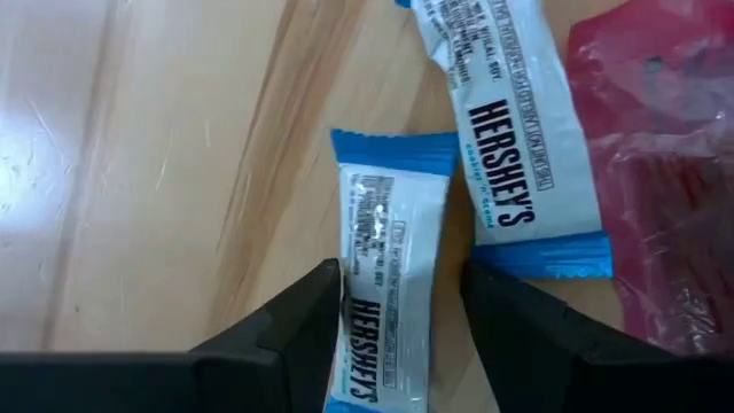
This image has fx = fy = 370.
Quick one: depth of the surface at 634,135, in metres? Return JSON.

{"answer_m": 0.087}

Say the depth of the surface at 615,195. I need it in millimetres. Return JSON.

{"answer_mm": 90}

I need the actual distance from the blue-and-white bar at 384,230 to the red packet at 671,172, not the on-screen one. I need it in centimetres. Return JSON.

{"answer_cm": 6.9}

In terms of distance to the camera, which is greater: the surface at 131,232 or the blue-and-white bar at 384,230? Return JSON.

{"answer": "surface at 131,232"}

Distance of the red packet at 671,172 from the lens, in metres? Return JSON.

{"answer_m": 0.087}

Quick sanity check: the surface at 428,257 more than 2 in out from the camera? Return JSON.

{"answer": true}

